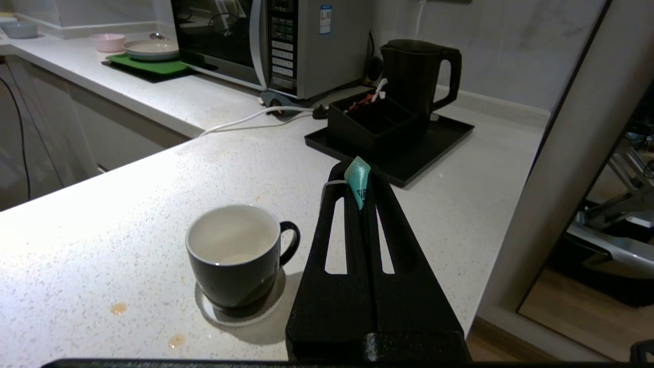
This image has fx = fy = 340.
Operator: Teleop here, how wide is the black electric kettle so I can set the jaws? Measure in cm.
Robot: 17.4cm
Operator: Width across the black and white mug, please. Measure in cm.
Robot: 10.1cm
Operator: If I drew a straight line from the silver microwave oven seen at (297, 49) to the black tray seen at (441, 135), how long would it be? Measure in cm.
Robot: 39.2cm
